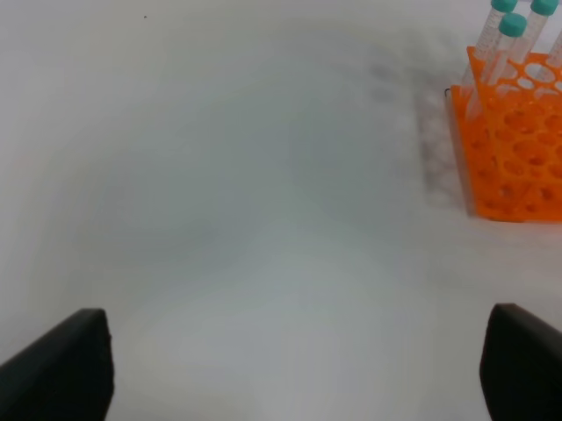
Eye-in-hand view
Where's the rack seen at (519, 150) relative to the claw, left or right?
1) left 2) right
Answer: 2)
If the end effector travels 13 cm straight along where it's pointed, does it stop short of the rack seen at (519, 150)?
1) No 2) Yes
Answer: 2)
